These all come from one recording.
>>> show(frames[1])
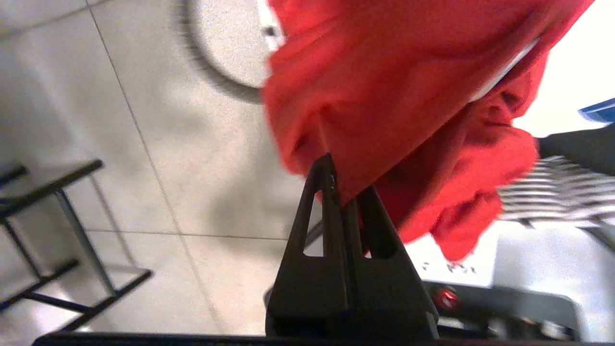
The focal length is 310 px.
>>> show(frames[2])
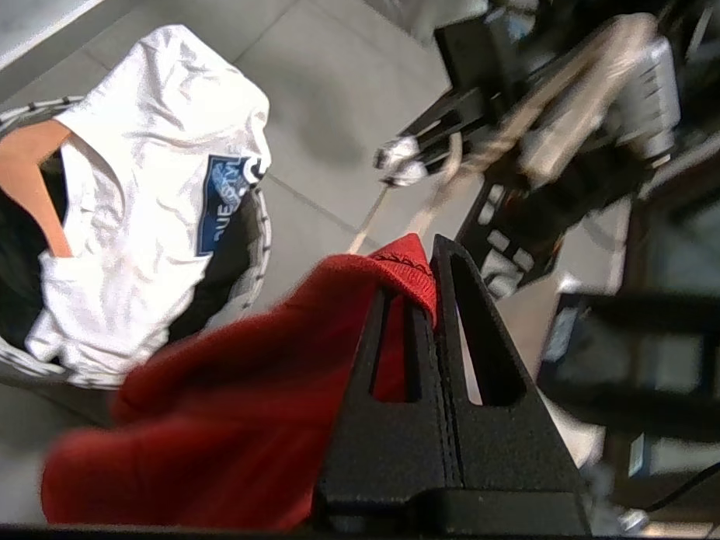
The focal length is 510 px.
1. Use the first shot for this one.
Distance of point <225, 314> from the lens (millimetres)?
1034 millimeters, roughly.
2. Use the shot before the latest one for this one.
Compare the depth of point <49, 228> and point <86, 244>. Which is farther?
I think point <49, 228>.
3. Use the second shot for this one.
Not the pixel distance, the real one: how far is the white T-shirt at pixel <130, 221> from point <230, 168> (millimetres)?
About 138 millimeters.
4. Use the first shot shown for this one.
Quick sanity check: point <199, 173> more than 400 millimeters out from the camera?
Yep.
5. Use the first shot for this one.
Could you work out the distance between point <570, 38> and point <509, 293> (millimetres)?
They're about 291 millimeters apart.
